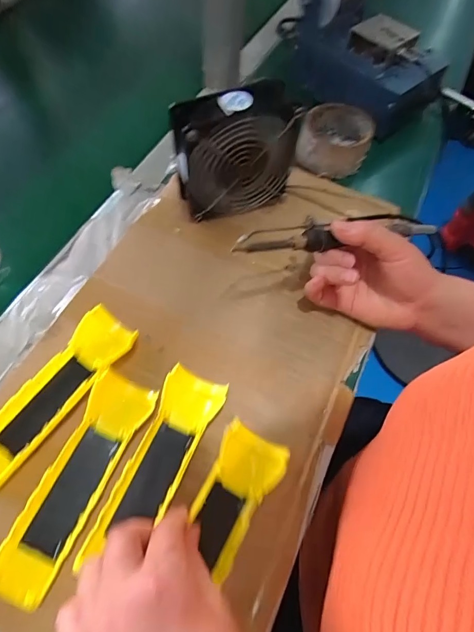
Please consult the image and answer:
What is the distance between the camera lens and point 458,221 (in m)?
1.302

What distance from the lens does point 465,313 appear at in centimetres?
37.1

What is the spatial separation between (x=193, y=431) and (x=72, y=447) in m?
0.095

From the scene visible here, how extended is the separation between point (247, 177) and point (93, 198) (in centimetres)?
150.7

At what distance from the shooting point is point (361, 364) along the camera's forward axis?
0.384 metres

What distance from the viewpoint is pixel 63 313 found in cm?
38.0

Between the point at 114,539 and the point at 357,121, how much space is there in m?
0.522

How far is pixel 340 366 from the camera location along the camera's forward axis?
1.235ft

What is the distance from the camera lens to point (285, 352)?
38.2 cm

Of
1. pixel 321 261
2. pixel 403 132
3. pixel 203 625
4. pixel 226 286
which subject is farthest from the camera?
pixel 403 132

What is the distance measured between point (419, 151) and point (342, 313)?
0.347m

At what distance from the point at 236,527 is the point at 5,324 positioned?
0.946ft

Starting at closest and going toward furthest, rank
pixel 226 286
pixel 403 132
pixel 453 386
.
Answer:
1. pixel 453 386
2. pixel 226 286
3. pixel 403 132

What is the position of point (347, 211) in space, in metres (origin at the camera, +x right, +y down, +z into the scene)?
(0.133, -0.125, 0.476)

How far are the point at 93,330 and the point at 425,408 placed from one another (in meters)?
0.277

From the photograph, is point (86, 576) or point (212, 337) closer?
point (86, 576)

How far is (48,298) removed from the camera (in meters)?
0.402

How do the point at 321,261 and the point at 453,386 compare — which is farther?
the point at 321,261

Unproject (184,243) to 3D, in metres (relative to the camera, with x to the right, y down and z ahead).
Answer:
(-0.057, -0.079, 0.432)

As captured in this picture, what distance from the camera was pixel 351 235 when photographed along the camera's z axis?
34.3 centimetres

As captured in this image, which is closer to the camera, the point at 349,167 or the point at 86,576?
the point at 86,576

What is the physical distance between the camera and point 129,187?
0.487 meters

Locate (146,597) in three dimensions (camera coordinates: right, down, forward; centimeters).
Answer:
(-4.6, 14.2, 19.9)
